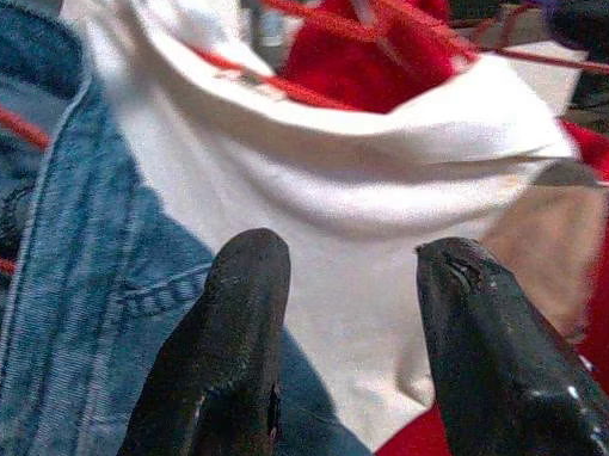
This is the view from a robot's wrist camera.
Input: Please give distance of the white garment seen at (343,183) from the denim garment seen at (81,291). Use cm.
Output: 15.2 centimetres
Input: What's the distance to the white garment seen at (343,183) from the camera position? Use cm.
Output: 26.5 centimetres
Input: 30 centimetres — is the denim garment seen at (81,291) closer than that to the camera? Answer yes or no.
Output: Yes
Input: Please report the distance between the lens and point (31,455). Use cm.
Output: 14.4 centimetres
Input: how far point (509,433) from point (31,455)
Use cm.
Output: 14.0 centimetres
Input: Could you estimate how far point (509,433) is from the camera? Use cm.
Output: 6.1 centimetres
